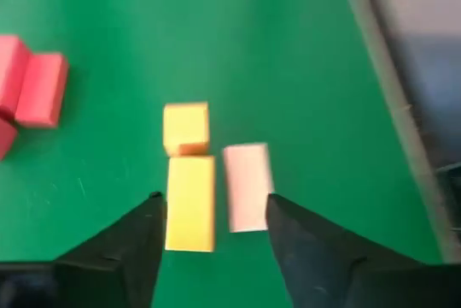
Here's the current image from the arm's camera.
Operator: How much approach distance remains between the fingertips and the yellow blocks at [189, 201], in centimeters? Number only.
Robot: 5.7
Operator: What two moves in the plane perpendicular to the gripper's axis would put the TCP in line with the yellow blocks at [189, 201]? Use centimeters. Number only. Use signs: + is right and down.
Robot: (-1.2, 3.0)
